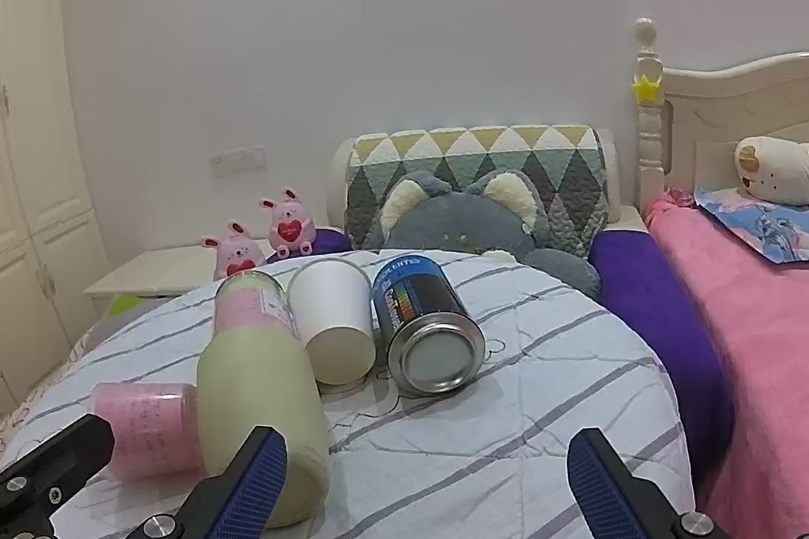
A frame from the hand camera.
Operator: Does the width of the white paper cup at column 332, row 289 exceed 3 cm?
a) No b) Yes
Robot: b)
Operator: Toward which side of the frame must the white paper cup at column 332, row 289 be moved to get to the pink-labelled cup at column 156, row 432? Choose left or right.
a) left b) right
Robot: a)
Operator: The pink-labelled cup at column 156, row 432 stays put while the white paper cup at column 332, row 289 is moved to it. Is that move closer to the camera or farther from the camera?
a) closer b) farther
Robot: a)
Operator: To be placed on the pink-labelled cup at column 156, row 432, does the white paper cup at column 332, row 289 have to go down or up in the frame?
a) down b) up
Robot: a)
